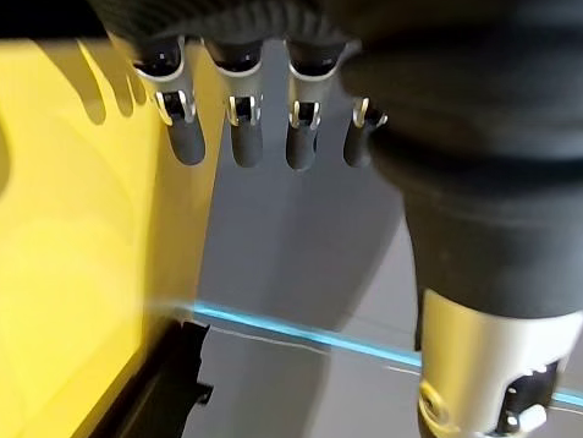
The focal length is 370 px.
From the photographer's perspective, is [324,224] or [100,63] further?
[324,224]

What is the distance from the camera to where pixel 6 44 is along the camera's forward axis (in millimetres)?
102

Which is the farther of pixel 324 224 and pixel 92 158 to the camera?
pixel 324 224

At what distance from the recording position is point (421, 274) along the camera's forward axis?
61 mm

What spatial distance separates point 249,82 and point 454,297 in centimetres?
9.6

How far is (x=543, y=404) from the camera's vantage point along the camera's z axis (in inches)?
2.37

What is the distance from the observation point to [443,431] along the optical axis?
6.9cm

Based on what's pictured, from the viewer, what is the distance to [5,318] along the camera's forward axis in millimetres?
122

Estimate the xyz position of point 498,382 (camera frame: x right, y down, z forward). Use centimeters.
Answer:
(3.4, 2.7, 5.8)

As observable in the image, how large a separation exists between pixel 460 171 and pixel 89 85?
5.46 inches

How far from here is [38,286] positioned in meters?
0.135

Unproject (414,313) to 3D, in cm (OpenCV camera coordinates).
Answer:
(24.0, 18.4, 70.0)

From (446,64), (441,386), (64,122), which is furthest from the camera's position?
(64,122)

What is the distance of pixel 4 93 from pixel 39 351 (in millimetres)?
96

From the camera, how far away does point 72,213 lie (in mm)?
145

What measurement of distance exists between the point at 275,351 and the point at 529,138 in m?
0.736

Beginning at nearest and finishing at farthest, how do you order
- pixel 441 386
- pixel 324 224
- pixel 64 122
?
pixel 441 386
pixel 64 122
pixel 324 224

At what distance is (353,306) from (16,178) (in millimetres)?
640

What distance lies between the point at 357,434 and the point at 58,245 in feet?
2.698

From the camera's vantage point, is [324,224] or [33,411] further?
[324,224]

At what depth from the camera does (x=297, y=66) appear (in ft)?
0.375

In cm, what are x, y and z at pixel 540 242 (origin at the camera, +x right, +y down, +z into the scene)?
(3.2, 0.3, 4.7)

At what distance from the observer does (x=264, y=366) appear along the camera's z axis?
0.730 meters
